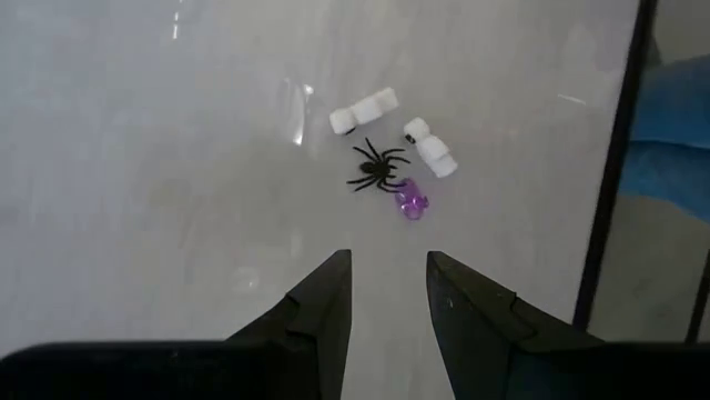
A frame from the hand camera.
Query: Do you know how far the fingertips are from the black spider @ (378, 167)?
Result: ~93mm
